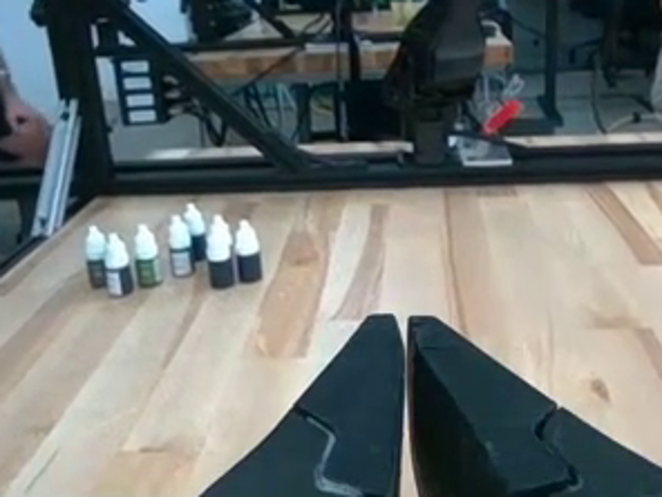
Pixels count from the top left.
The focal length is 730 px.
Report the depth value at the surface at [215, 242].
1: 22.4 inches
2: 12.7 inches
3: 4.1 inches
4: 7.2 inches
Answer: 1
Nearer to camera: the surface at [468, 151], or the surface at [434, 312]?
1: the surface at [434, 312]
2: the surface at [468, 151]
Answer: 1
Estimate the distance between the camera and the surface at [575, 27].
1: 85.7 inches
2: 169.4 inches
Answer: 2
